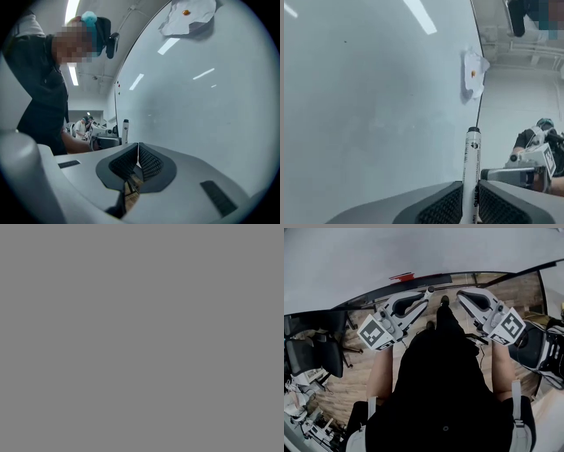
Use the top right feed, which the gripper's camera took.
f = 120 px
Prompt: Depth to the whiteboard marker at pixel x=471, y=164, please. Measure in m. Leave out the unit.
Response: 0.104

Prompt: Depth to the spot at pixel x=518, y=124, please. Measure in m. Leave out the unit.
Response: 1.701

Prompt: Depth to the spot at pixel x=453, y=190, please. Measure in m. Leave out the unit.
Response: 0.089

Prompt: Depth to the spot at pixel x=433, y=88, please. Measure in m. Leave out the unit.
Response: 0.279

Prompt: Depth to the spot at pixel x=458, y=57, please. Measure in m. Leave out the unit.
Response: 0.373

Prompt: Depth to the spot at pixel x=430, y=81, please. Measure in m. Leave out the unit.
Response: 0.270

